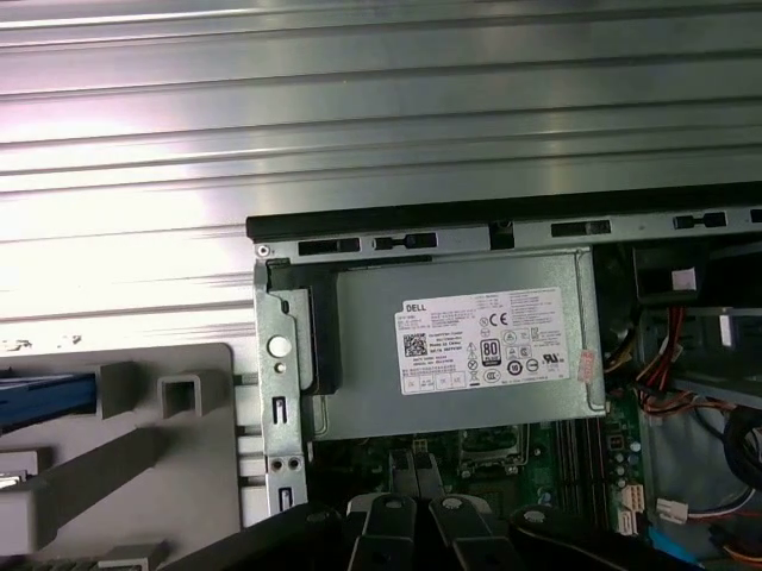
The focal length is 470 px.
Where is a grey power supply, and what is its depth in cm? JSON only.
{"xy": [464, 344], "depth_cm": 21.5}
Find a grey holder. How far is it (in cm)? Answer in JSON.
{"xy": [155, 471], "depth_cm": 36.0}
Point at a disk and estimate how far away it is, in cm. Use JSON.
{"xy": [49, 395], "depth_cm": 28.3}
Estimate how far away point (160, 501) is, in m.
0.359
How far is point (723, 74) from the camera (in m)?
0.389
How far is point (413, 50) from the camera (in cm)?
38.5
